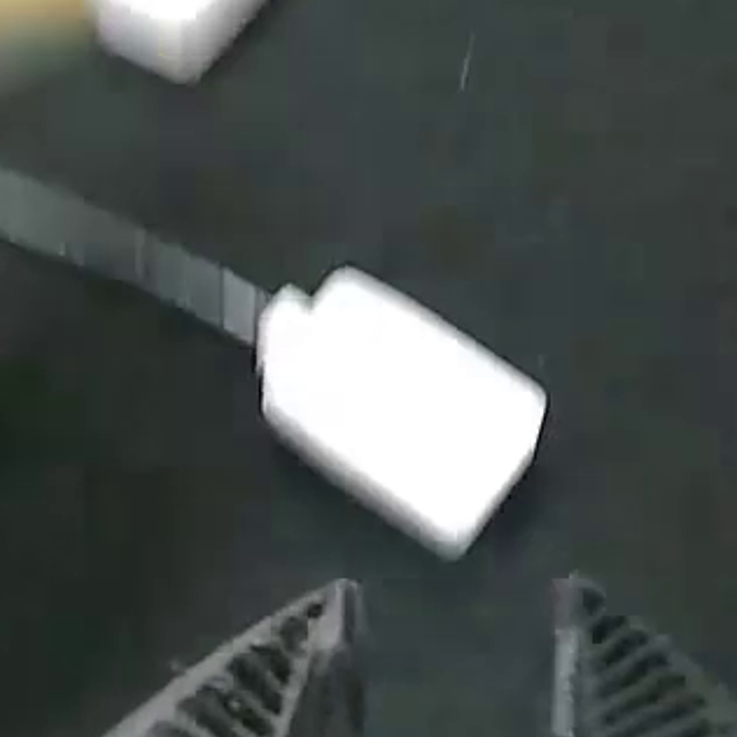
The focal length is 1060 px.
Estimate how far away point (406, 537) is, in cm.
21.0
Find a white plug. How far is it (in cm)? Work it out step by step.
Pixel: (392, 402)
Edge pixels: (262, 315), (512, 485)
Span in pixels = sqrt((512 - 262)**2 + (485 - 315)**2) = 302 px
Actual span ~ 5.7 cm
Distance from the camera = focal length * actual span / span in pixels = 1060 * 5.7 / 302 = 20.0 cm
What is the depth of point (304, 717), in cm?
10.6
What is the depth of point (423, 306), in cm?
22.2
